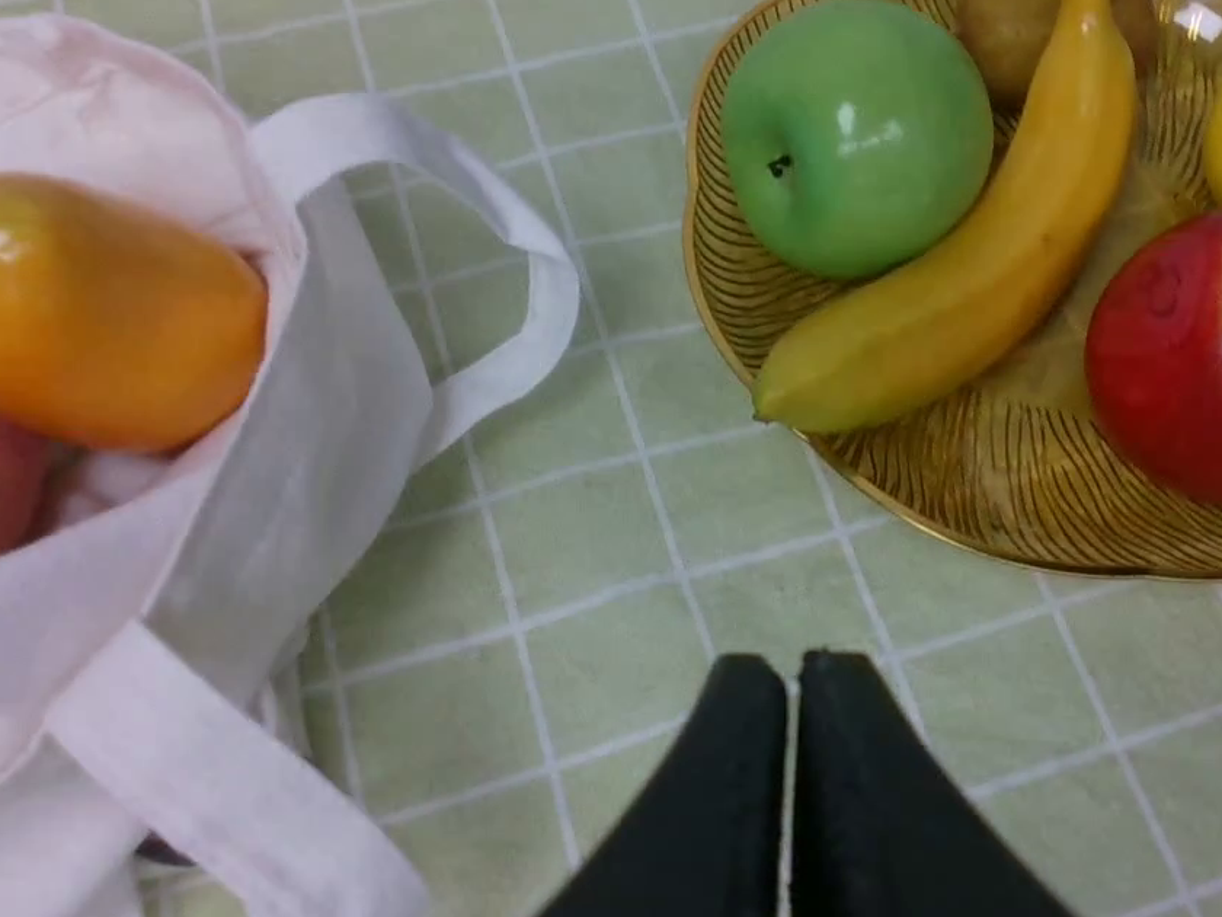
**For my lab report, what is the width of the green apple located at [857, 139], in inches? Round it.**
About 3 inches.

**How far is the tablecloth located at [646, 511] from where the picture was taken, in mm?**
Estimated at 378 millimeters.

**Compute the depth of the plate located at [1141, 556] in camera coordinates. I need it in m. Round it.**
It's about 0.36 meters away.

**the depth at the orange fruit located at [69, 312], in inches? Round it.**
The camera is 11 inches from the orange fruit located at [69, 312].

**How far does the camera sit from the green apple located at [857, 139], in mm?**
Roughly 360 millimeters from the viewpoint.

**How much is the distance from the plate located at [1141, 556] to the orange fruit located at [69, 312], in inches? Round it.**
It's about 11 inches.

